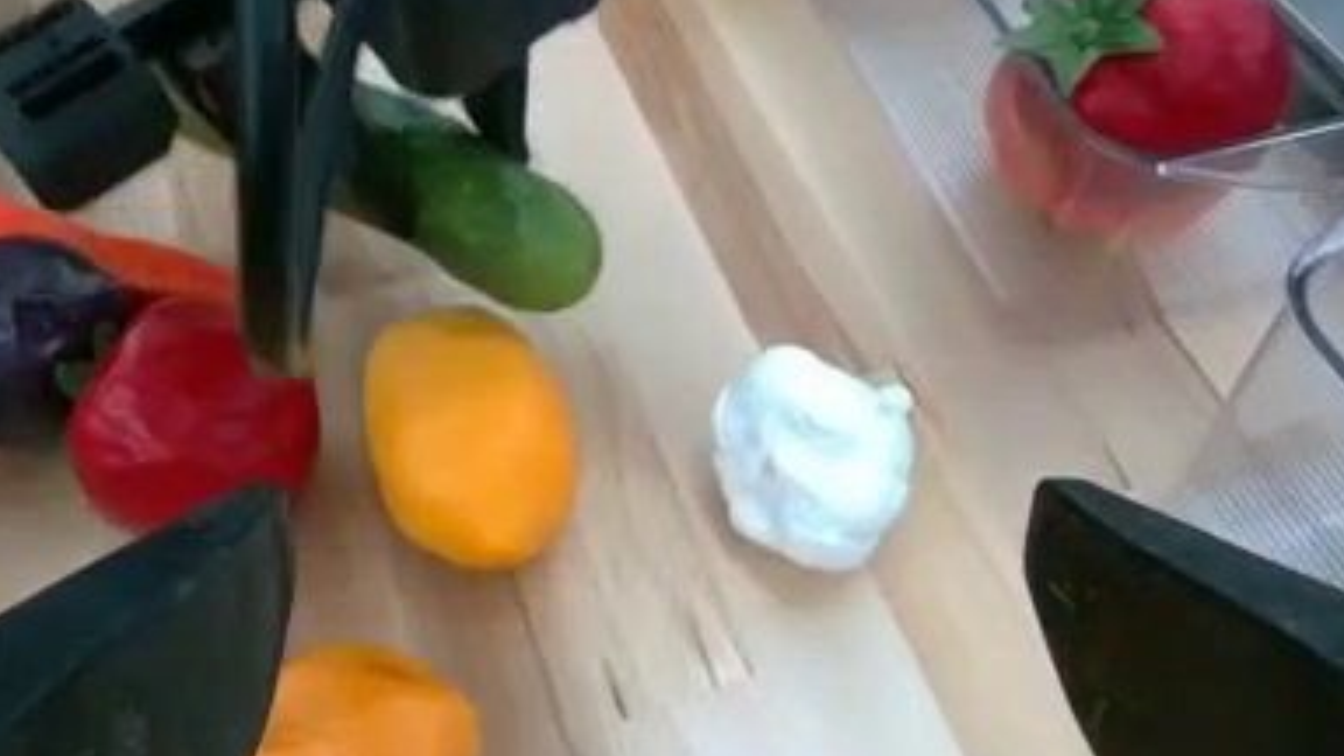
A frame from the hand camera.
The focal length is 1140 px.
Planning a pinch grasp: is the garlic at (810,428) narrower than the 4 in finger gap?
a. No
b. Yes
b

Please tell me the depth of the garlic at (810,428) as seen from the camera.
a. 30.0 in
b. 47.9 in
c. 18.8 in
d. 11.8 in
d

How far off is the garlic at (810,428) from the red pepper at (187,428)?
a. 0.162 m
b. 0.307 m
a

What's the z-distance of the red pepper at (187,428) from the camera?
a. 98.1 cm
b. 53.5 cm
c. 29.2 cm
c

